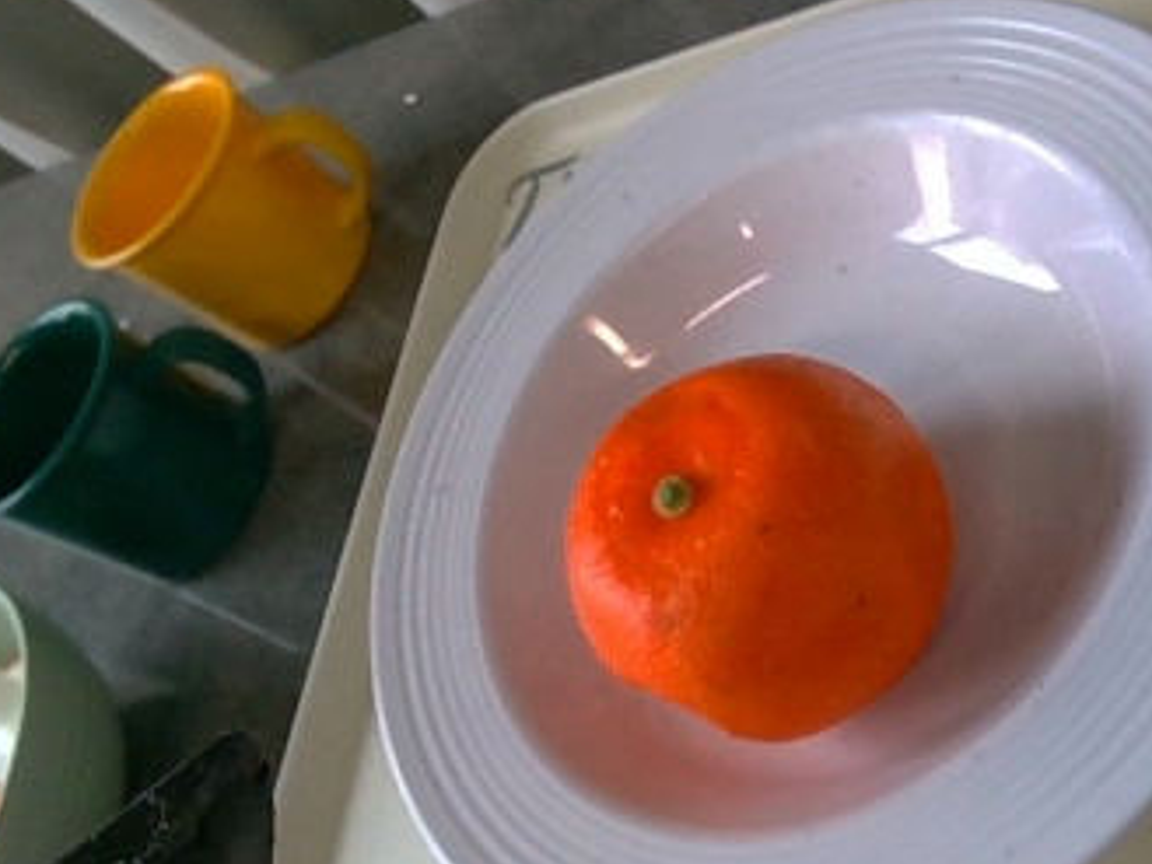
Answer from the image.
Which way should the gripper drift, left or right, to steer clear of the orange seen at [761, 519]? left
Which would be less likely to stick out past the edges of a small coaster if placed on it, the plate seen at [989, 204] or the orange seen at [761, 519]? the orange
Swinging the camera left or right: which one points it more at the plate seen at [989, 204]? right
The plate seen at [989, 204] is bigger than the orange seen at [761, 519] in real life: false or true? true
If you counted objects on each side of the photo's vertical midline, which side's count, right or left, would include the orange seen at [761, 519]? right
